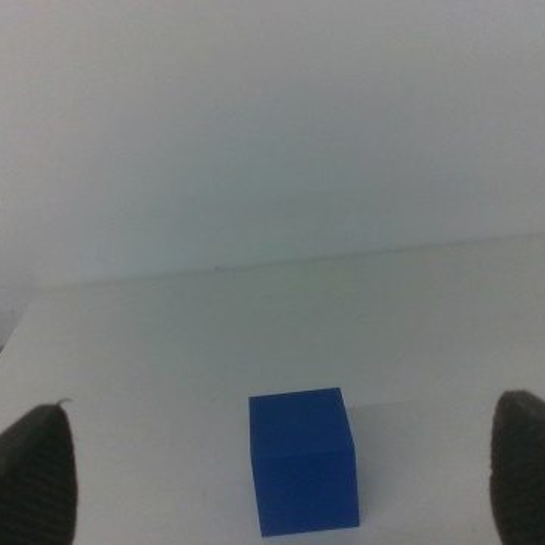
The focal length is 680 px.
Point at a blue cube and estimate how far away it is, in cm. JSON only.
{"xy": [302, 444], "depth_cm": 32.3}
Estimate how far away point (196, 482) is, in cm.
39.0
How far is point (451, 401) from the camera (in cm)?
43.0
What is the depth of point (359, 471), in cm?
38.2
